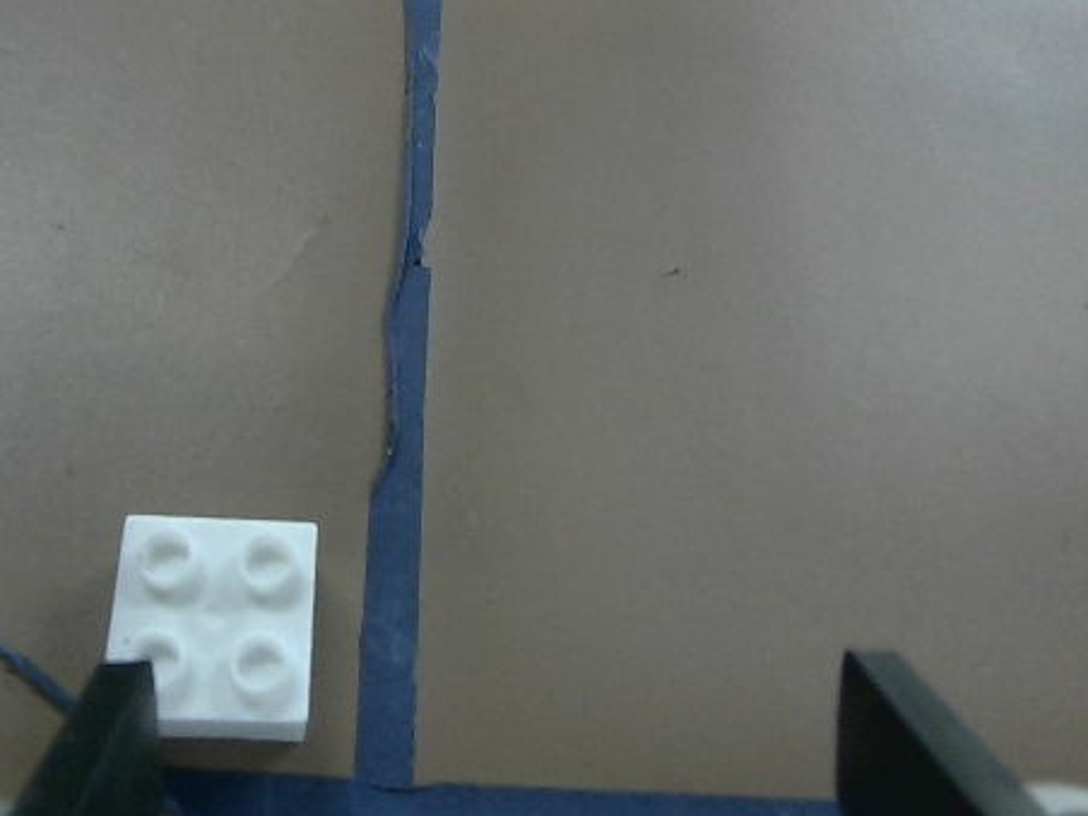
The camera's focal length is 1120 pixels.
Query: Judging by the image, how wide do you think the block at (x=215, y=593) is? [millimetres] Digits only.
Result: 31
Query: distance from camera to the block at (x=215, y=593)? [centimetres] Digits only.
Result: 17.7
